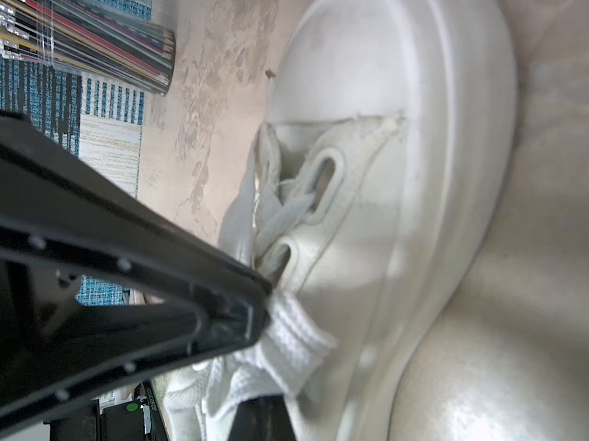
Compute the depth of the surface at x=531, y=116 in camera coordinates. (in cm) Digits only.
10.0
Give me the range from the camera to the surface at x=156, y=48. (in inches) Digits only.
14.7
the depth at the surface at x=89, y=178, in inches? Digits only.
2.5
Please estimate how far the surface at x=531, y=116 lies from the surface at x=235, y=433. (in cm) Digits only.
11.9
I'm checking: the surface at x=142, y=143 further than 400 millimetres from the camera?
Yes.
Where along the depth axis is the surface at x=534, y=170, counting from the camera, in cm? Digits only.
9.9
